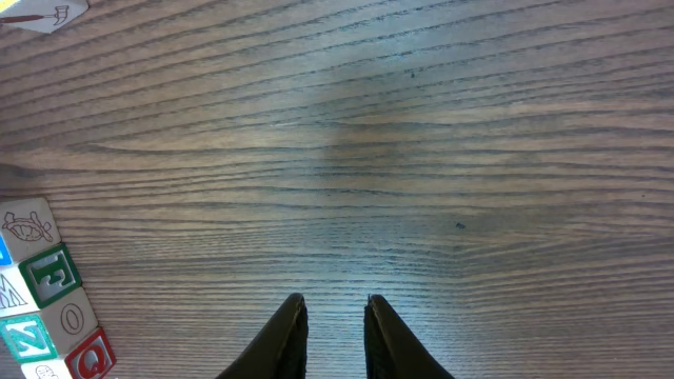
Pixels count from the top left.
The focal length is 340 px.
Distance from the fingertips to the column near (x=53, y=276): 197 millimeters.
